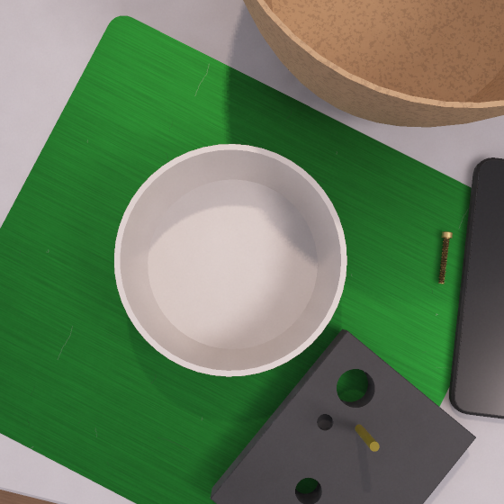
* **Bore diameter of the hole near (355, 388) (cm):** 2.2
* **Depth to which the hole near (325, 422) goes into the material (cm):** 0.8
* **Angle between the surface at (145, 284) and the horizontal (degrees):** 70
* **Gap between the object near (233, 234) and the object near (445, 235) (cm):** 6.7
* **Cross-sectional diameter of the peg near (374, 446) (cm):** 0.5
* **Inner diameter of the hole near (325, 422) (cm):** 0.9
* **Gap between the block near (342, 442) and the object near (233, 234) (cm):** 1.5
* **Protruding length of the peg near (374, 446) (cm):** 5.4
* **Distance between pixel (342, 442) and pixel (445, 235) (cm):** 13.5
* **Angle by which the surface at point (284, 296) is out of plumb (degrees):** 90
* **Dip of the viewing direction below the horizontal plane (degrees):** 86
